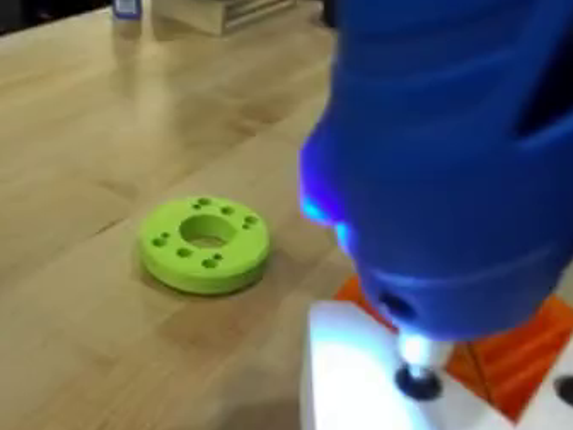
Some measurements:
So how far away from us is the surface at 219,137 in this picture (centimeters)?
The depth is 57.0 centimeters.

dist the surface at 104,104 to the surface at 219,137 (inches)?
4.6 inches or so.

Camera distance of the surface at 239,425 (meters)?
Depth: 0.327 meters.

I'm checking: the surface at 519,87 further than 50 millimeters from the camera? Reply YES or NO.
YES

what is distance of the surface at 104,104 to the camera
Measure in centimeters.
Maybe 58.9 centimeters.

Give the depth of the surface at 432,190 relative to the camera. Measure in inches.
Looks like 4.1 inches.

